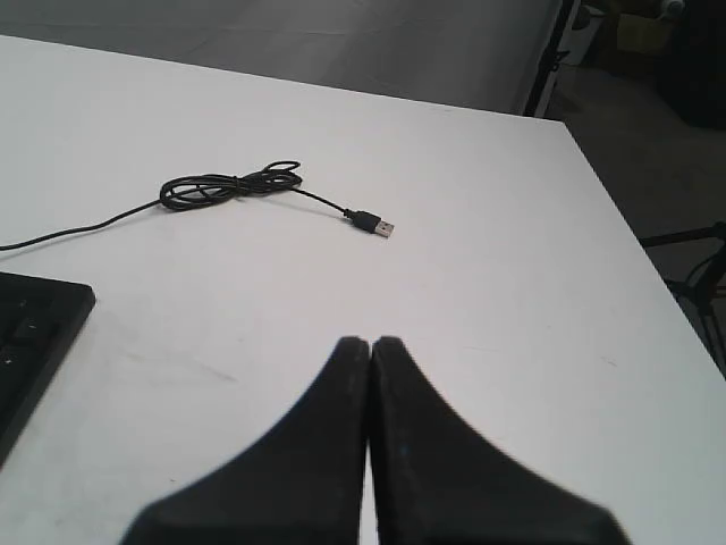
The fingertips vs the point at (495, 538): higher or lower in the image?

Higher.

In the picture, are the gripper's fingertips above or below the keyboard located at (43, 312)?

Below.

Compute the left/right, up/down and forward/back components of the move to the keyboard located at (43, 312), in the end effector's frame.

Left by 159 mm, then down by 54 mm, then forward by 154 mm.

